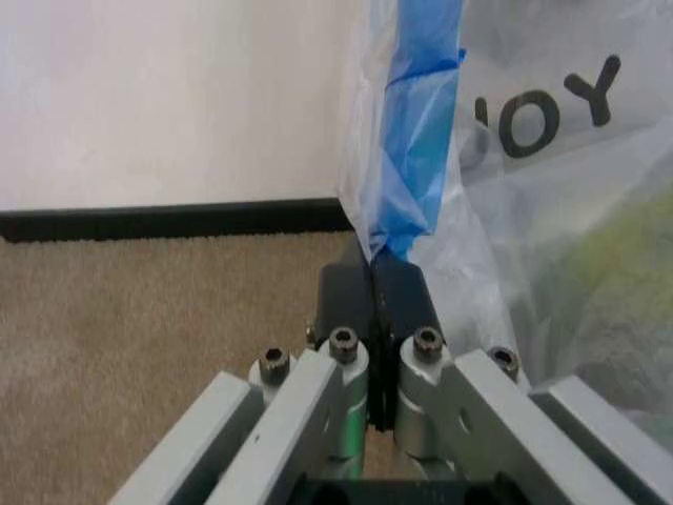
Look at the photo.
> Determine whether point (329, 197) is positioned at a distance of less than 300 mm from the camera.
No
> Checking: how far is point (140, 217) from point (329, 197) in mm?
About 299 mm
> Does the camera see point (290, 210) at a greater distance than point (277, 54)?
Yes
